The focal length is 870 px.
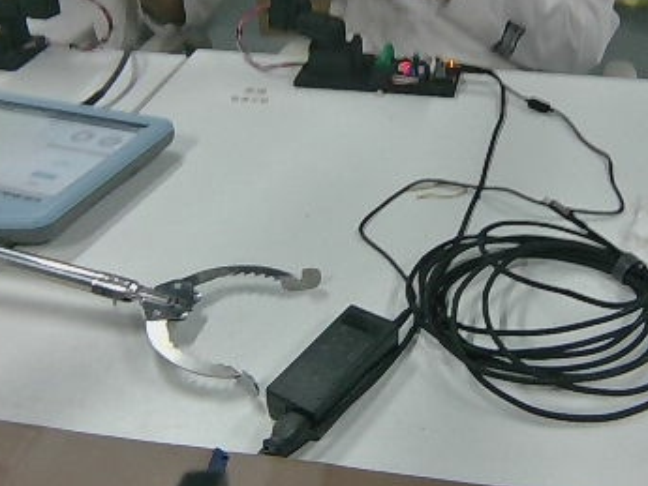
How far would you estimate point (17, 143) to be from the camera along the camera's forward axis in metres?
0.93

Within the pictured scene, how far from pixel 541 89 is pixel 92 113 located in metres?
0.51

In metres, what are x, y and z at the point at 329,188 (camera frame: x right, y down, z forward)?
(0.006, -0.055, 0.879)

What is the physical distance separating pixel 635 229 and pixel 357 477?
41.1 cm

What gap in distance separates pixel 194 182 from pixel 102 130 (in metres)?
0.12

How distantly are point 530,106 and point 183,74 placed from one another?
0.44 metres

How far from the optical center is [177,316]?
2.354 ft

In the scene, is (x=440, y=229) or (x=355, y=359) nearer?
(x=355, y=359)

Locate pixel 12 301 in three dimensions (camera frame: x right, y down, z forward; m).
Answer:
(-0.258, 0.047, 0.771)

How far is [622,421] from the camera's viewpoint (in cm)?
61.1

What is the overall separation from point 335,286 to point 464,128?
0.986 feet

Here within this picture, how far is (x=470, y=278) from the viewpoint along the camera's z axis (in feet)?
2.43

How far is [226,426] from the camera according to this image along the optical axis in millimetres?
640

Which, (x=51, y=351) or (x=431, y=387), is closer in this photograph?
(x=431, y=387)

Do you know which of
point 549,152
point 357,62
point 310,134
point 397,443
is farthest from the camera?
point 357,62

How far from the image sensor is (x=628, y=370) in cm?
63.7

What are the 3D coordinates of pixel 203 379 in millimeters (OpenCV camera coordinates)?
(-89, 102, 680)

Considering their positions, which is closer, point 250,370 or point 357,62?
point 250,370

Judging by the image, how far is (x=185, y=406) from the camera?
0.66 metres

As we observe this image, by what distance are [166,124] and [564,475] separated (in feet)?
1.82

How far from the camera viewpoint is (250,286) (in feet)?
2.51

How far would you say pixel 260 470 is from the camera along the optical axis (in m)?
0.51

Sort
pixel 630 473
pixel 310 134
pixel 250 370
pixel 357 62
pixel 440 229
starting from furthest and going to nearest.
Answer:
1. pixel 357 62
2. pixel 310 134
3. pixel 440 229
4. pixel 250 370
5. pixel 630 473
